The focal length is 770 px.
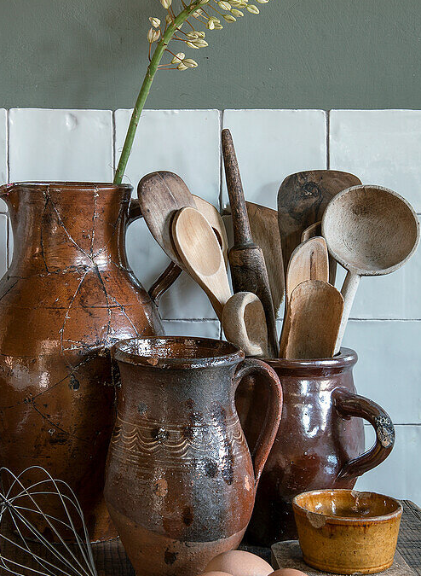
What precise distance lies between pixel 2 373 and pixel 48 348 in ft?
0.18

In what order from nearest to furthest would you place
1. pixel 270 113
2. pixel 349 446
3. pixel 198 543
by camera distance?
pixel 198 543 < pixel 349 446 < pixel 270 113

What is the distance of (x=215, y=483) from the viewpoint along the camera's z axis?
684mm

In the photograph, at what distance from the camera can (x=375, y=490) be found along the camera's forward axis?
3.30 ft

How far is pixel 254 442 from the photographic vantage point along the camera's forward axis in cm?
81

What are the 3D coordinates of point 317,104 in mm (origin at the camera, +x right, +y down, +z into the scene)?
(138, -236, 985)

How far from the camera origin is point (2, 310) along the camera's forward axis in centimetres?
80

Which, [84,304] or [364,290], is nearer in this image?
[84,304]

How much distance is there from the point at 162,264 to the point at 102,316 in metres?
0.22

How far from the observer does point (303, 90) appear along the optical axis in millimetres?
985

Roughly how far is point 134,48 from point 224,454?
21.5 inches

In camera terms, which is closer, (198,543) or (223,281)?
(198,543)

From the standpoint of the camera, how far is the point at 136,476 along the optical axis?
690 mm

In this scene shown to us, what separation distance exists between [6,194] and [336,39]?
0.47 m

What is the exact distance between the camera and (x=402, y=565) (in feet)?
2.35

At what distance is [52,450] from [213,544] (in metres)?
0.19

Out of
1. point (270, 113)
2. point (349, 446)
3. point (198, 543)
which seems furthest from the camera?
point (270, 113)

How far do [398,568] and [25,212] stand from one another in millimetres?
505

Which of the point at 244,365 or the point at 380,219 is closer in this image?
the point at 244,365

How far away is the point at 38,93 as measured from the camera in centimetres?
98

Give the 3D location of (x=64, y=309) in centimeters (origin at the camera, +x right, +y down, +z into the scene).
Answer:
(-15, 2, 78)

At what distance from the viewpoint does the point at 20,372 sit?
0.76 metres

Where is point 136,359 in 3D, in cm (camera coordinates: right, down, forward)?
(-7, 6, 69)
